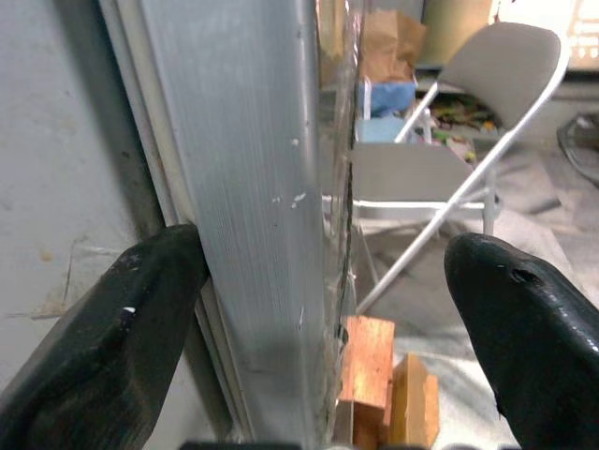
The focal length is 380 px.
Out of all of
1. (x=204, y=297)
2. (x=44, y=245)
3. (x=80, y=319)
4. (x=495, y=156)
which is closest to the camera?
(x=80, y=319)

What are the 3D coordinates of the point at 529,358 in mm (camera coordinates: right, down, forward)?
(41, 24, 68)

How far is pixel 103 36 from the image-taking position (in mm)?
73

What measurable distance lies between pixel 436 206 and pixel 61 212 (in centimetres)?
81.2

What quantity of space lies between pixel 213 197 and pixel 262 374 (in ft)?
0.212

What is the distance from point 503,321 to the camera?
7.7 cm

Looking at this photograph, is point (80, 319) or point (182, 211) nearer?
point (80, 319)

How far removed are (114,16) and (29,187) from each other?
1.46 inches

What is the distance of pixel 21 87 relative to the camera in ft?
0.223

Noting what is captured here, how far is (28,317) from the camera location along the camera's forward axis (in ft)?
0.288

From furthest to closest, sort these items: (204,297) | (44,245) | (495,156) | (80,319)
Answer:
(495,156) → (204,297) → (44,245) → (80,319)

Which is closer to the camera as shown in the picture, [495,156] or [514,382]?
[514,382]

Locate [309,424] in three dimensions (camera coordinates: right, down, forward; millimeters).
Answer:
(2, 70, 133)

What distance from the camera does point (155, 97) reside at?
0.073 metres

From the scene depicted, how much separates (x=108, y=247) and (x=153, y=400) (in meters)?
0.039

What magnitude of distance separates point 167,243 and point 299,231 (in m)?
0.029

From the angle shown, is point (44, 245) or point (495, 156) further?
point (495, 156)

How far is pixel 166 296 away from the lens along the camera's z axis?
7.3 centimetres

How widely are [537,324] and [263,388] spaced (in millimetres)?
86

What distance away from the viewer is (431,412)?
825 mm

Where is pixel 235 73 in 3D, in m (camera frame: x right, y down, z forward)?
(-0.012, -0.027, 0.068)

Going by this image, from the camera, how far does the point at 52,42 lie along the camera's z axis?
0.223 ft

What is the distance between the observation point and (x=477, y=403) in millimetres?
842
